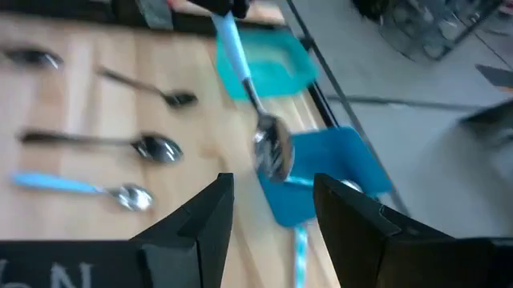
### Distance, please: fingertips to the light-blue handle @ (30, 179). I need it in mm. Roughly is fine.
338 mm

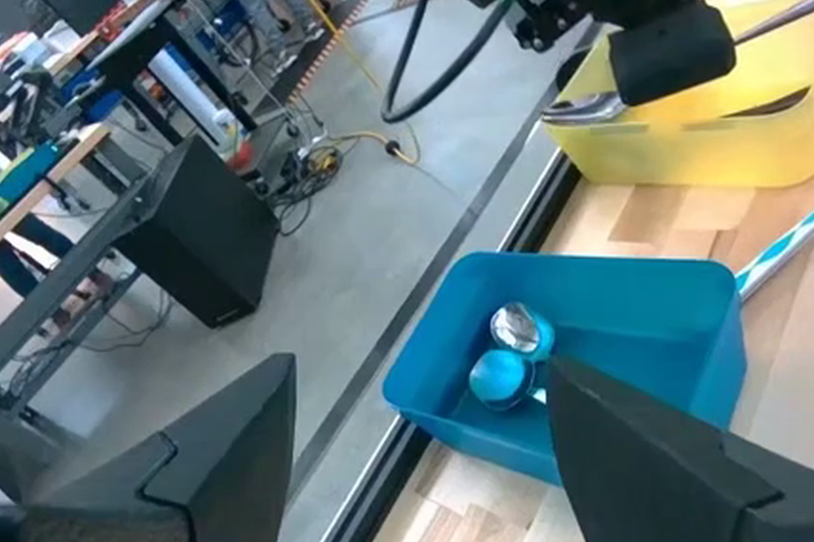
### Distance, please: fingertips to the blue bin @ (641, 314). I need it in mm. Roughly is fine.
301 mm

